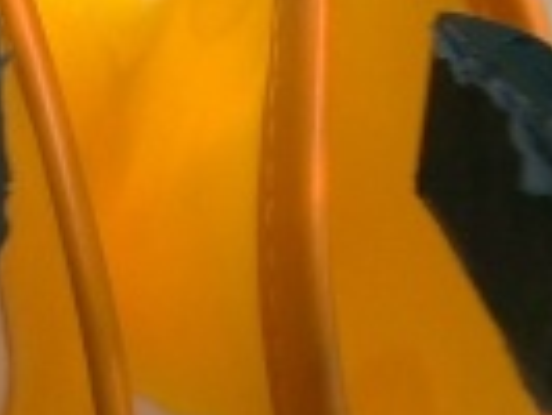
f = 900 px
Looking through the camera, the surface at (525, 342) is about 9.3 cm away.
The segment joining the surface at (495, 234) and the surface at (529, 68) has a length of 1.8 cm.
The range from the camera to the surface at (529, 68) is 9.7 cm.
Measured from the camera, the surface at (487, 176) is 9.6 cm away.
The surface at (495, 234) has a depth from the camera of 9.6 cm.
